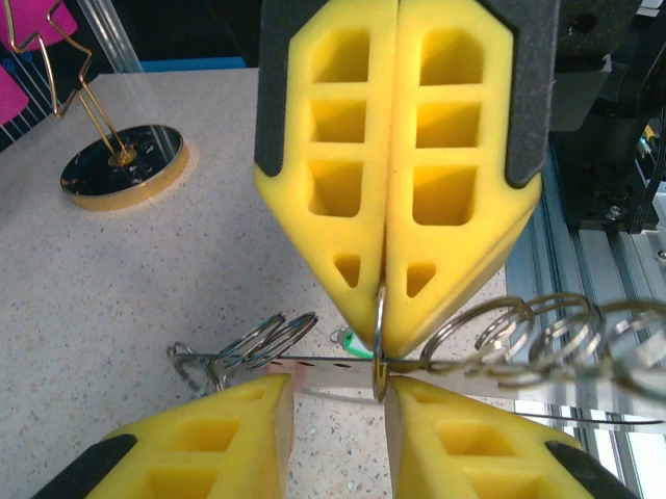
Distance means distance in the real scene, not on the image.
straight-line distance the spot at pixel [101, 240] to the spot at pixel [442, 15]:
455 mm.
nearer item, the spot at pixel [564, 415] vs the spot at pixel [487, 218]:
The spot at pixel [487, 218].
camera range to the spot at pixel [442, 15]:
69 mm.
